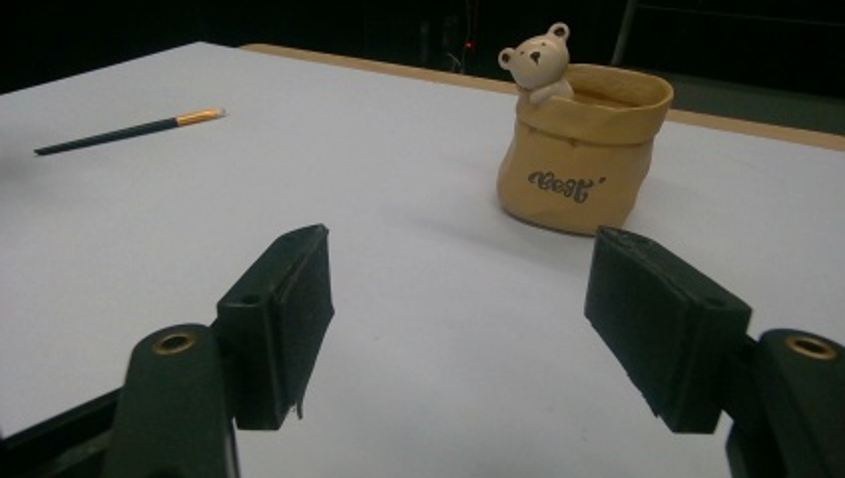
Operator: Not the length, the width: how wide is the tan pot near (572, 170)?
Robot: 0.071 m
